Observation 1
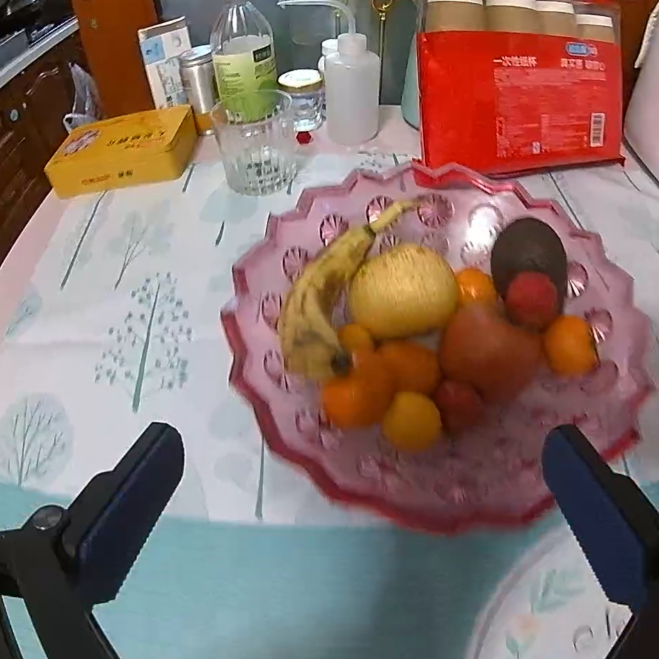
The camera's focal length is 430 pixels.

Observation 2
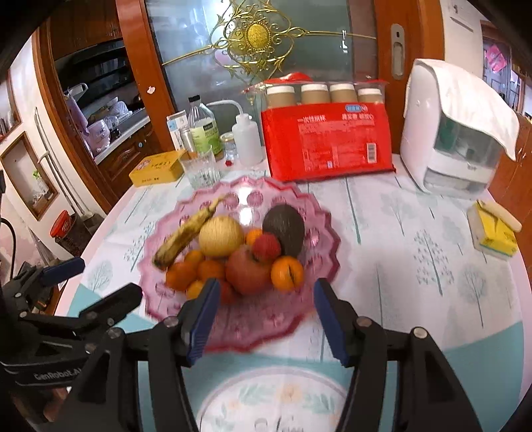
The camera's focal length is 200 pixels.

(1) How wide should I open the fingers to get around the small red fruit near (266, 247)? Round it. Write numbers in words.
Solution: three centimetres
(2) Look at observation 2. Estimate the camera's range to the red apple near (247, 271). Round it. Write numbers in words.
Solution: twenty-four centimetres
